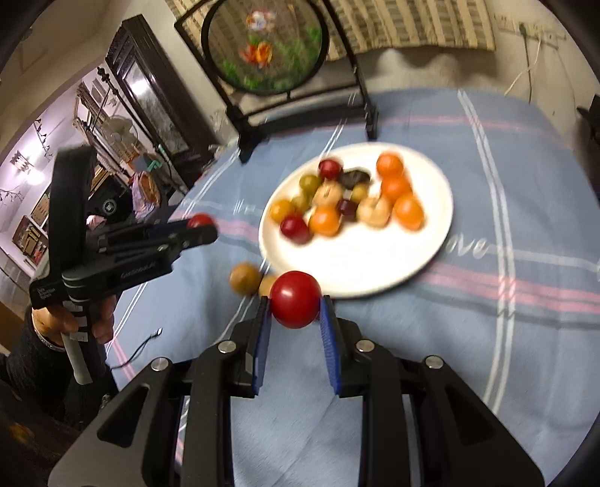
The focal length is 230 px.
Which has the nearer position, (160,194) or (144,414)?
(144,414)

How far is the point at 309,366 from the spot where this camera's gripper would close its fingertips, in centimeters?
12.0

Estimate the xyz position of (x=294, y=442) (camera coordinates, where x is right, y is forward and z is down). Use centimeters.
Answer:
(-0.3, 16.1, 19.0)

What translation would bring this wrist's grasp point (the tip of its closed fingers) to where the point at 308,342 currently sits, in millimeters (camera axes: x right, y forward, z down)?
(11, 100, 68)

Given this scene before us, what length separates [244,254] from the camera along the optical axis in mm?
349

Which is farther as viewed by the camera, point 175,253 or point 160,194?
point 160,194

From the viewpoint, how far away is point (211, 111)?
1388 mm

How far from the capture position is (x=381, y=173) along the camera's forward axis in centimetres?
28.8

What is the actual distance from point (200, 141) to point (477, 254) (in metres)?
1.72

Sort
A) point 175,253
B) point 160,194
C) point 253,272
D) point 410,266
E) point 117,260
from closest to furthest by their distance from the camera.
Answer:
point 117,260 < point 175,253 < point 410,266 < point 253,272 < point 160,194

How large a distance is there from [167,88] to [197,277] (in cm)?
150.5

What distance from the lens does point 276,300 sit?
12.1 centimetres

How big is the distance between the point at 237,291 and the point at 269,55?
1.566 ft

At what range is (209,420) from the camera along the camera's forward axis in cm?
4.3

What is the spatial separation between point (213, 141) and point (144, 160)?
0.71 meters

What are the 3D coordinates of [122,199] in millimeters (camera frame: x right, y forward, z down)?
(-3280, 3357, -844)

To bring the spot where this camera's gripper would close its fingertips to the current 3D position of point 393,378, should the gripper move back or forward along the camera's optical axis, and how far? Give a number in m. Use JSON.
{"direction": "back", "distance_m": 0.071}

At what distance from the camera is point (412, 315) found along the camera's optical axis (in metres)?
0.20

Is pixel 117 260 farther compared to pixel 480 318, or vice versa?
pixel 480 318

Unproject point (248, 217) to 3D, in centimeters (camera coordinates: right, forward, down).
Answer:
(-8.6, 39.7, -4.8)

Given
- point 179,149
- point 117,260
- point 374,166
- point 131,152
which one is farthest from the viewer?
point 131,152

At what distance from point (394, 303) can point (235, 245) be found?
0.26 metres

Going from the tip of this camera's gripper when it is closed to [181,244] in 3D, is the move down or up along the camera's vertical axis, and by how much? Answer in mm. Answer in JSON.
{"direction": "up", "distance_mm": 36}

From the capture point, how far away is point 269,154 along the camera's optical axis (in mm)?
530

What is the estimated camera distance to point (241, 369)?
0.07 meters

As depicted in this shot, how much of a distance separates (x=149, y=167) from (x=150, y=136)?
0.984 feet

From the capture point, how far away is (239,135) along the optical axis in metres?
0.56
